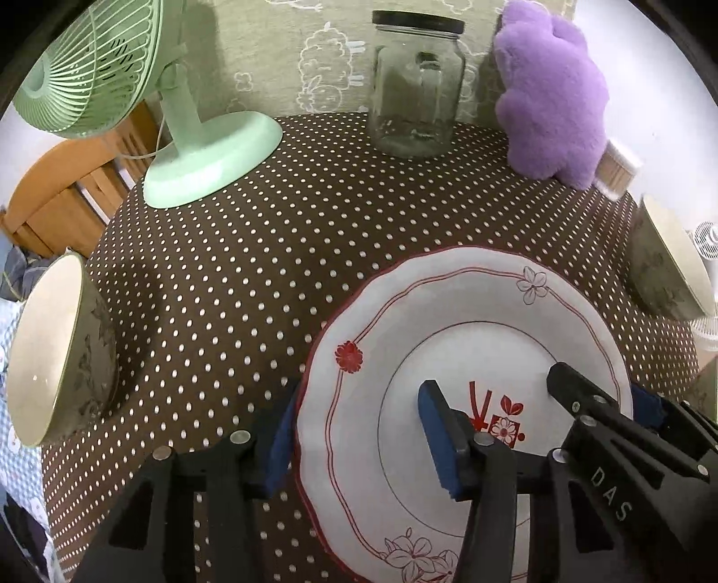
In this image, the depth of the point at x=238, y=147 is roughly 21 cm.
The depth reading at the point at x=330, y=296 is 16 cm.
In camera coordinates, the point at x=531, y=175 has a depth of 21 cm.
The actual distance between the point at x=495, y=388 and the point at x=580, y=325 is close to 6 cm.
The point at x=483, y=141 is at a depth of 24 cm.
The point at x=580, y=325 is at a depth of 12 cm.
